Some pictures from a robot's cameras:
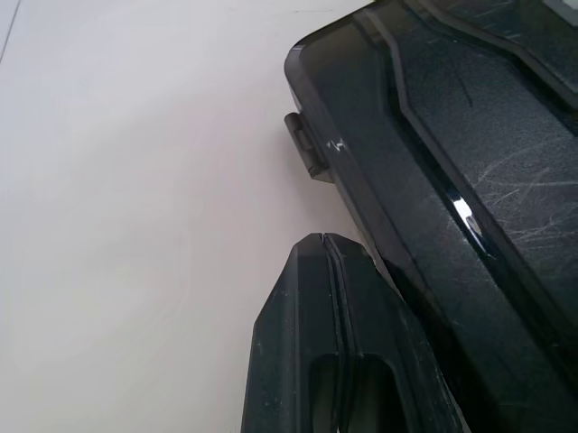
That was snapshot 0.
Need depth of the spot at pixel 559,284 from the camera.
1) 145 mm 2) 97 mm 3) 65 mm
3) 65 mm
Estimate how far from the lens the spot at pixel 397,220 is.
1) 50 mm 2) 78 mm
2) 78 mm
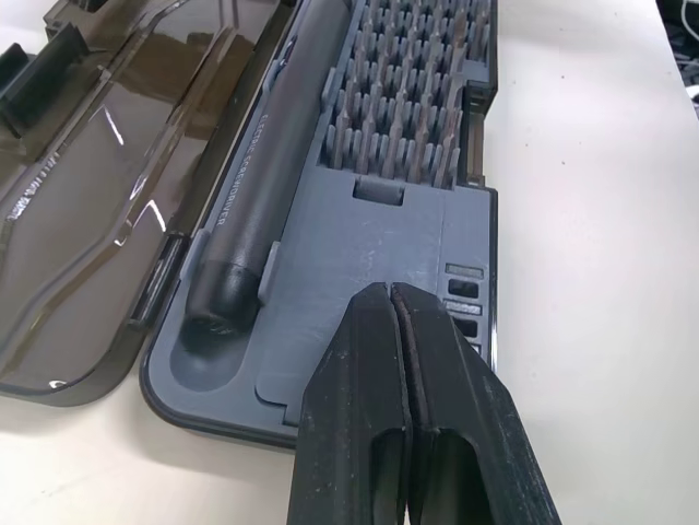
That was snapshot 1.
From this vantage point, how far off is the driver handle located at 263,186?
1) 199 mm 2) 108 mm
2) 108 mm
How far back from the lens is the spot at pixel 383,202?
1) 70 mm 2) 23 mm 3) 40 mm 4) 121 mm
4) 121 mm
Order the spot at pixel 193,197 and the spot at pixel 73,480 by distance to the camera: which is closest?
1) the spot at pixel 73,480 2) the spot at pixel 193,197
1) the spot at pixel 73,480
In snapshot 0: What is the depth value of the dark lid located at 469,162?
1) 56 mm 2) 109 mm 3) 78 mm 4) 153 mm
3) 78 mm
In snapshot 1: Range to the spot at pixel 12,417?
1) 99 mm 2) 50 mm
1) 99 mm
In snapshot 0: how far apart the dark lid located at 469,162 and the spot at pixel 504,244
19 mm
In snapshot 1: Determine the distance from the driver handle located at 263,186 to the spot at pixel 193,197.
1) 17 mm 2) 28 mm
2) 28 mm
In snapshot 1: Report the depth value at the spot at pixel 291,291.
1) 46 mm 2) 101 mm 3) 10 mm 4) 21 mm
2) 101 mm
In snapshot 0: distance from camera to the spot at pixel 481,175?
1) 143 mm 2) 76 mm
2) 76 mm
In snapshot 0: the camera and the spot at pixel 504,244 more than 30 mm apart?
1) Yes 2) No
1) Yes
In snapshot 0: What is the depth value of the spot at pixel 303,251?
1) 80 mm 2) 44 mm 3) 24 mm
1) 80 mm
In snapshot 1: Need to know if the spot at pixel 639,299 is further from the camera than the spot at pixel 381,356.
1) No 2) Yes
2) Yes
